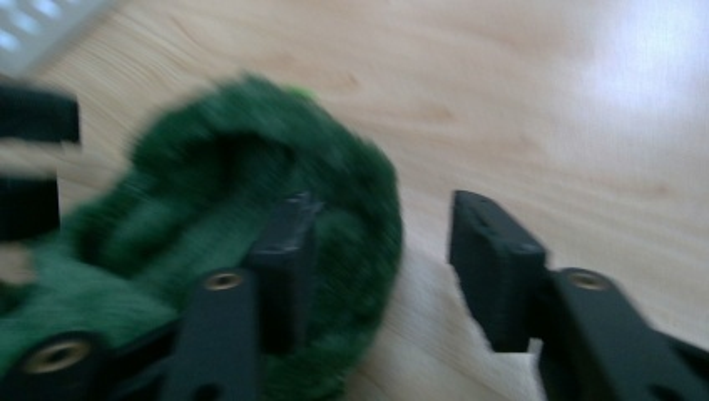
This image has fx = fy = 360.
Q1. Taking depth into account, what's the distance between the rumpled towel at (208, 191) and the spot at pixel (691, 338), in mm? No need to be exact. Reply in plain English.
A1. 165 mm or so.

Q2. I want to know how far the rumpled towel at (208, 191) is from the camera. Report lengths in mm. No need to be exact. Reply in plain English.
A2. About 133 mm from the camera.

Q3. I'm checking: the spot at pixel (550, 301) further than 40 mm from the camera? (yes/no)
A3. yes

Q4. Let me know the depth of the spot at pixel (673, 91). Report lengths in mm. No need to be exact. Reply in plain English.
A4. Roughly 152 mm from the viewpoint.

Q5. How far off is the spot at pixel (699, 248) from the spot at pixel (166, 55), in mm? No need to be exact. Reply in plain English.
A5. Roughly 266 mm.

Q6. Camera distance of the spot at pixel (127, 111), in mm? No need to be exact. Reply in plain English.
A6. 197 mm.

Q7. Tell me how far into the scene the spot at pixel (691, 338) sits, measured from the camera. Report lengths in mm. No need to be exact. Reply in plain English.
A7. 111 mm or so.

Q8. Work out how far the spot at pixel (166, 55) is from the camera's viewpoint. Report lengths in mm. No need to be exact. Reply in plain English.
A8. I'd estimate 213 mm.

